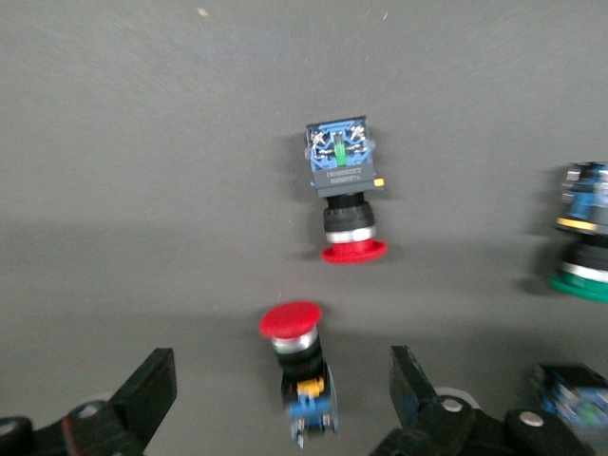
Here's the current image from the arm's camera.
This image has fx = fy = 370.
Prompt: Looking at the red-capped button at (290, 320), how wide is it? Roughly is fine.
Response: about 4 cm

